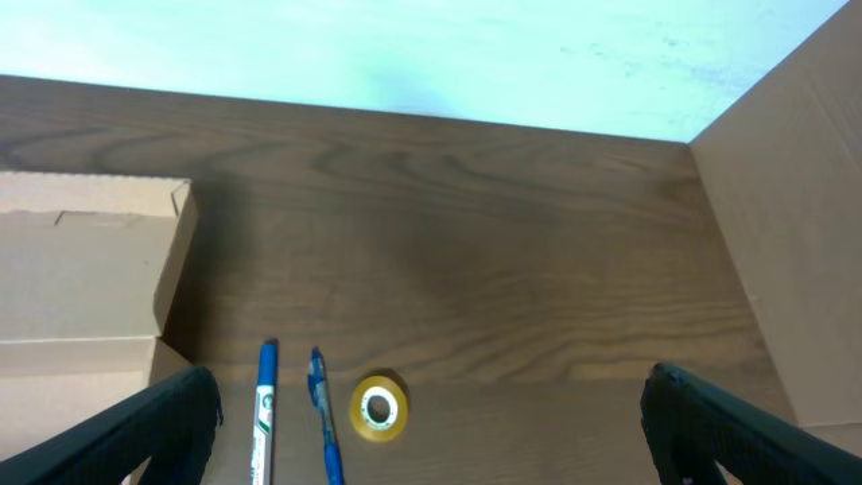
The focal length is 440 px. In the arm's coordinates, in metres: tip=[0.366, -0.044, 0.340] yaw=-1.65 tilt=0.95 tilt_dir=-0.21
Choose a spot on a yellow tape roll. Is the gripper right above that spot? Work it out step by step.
Yellow tape roll: pixel (379, 426)
Where the gripper would land: (357, 465)
Error right in the picture ≈ 0.017 m
Error up in the picture ≈ 0.031 m
Picture right, in the arm's axes = (cos(yaw), sin(yaw)) = (cos(-1.65), sin(-1.65)) = (-0.079, -0.997)
Picture up, in the arm's axes = (-sin(yaw), cos(yaw)) = (0.997, -0.079)
Move = error right × picture right + error up × picture up = 0.017 × (-0.079, -0.997) + 0.031 × (0.997, -0.079) = (0.030, -0.019) m
Goal = tip + move = (0.366, -0.044) + (0.030, -0.019) = (0.396, -0.063) m
Length of the move = √(0.030² + (-0.019)²) = 0.036 m
Lined up (within 0.02 m)? 0.036 ≥ 0.02, so no
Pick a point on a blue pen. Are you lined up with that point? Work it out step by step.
Blue pen: pixel (318, 391)
Where the gripper would land: (357, 465)
Error right in the picture ≈ -0.041 m
Error up in the picture ≈ 0.062 m
Picture right, in the arm's axes = (cos(yaw), sin(yaw)) = (cos(-1.65), sin(-1.65)) = (-0.079, -0.997)
Picture up, in the arm's axes = (-sin(yaw), cos(yaw)) = (0.997, -0.079)
Move = error right × picture right + error up × picture up = -0.041 × (-0.079, -0.997) + 0.062 × (0.997, -0.079) = (0.065, 0.036) m
Goal = tip + move = (0.366, -0.044) + (0.065, 0.036) = (0.431, -0.008) m
Length of the move = √(0.065² + 0.036²) = 0.074 m
Lined up (within 0.02 m)? 0.074 ≥ 0.02, so no
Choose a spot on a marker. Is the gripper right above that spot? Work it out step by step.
Marker: pixel (267, 368)
Where the gripper would land: (357, 465)
Error right in the picture ≈ -0.091 m
Error up in the picture ≈ 0.079 m
Picture right, in the arm's axes = (cos(yaw), sin(yaw)) = (cos(-1.65), sin(-1.65)) = (-0.079, -0.997)
Picture up, in the arm's axes = (-sin(yaw), cos(yaw)) = (0.997, -0.079)
Move = error right × picture right + error up × picture up = -0.091 × (-0.079, -0.997) + 0.079 × (0.997, -0.079) = (0.086, 0.084) m
Goal = tip + move = (0.366, -0.044) + (0.086, 0.084) = (0.452, 0.040) m
Length of the move = √(0.086² + 0.084²) = 0.120 m
Lined up (within 0.02 m)? 0.120 ≥ 0.02, so no
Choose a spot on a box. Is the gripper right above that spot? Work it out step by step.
Box: pixel (97, 229)
Where the gripper would land: (357, 465)
Error right in the picture ≈ -0.243 m
Error up in the picture ≈ 0.175 m
Picture right, in the arm's axes = (cos(yaw), sin(yaw)) = (cos(-1.65), sin(-1.65)) = (-0.079, -0.997)
Picture up, in the arm's axes = (-sin(yaw), cos(yaw)) = (0.997, -0.079)
Move = error right × picture right + error up × picture up = -0.243 × (-0.079, -0.997) + 0.175 × (0.997, -0.079) = (0.194, 0.228) m
Goal = tip + move = (0.366, -0.044) + (0.194, 0.228) = (0.560, 0.184) m
Length of the move = √(0.194² + 0.228²) = 0.299 m
Lined up (within 0.02 m)? 0.299 ≥ 0.02, so no
